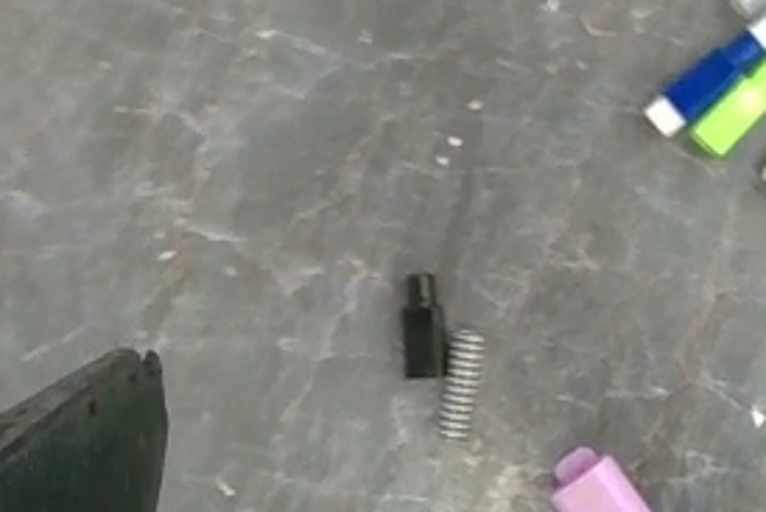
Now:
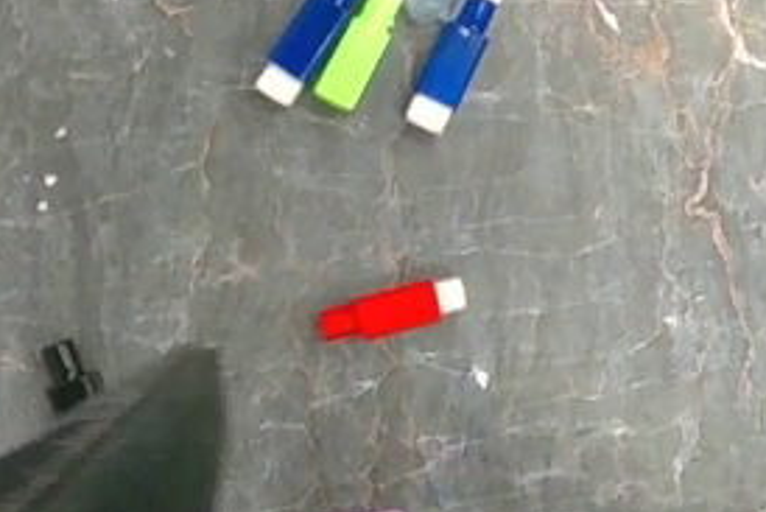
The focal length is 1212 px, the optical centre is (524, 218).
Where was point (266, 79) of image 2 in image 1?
[656, 110]
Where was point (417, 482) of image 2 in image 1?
[675, 489]
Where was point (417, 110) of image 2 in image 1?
out of view
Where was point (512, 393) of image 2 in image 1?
out of view
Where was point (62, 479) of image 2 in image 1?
on the gripper
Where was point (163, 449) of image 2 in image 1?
on the gripper
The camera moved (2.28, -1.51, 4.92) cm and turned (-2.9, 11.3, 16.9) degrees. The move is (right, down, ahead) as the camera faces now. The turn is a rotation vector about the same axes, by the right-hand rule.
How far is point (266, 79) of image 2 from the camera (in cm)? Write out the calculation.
In image 1: (656, 110)
Lens distortion: small
Without the rotation = (656, 110) rotated by (2.9, -11.3, -16.9) degrees = (373, 50)
Disparity in x = 373 - 266 = 107 px
Pixels from centre = 373 - 524 = -151 px
Depth = (focal length · move right - pixels from centre · move ahead) / disparity = (1212 · 2.28 - (-151) · 4.92) / 107 = (2763.36 - (-742.92)) / 107 = 3506.28 / 107 = 32.8 cm
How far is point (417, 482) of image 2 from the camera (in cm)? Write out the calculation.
In image 1: (675, 489)
Lens distortion: small
Without the rotation = (675, 489) rotated by (2.9, -11.3, -16.9) degrees = (500, 404)
Disparity in x = 500 - 417 = 83 px
Pixels from centre = 500 - 524 = -24 px
Depth = (focal length · move right - pixels from centre · move ahead) / disparity = (1212 · 2.28 - (-24) · 4.92) / 83 = (2763.36 - (-118.08)) / 83 = 2881.44 / 83 = 34.7 cm
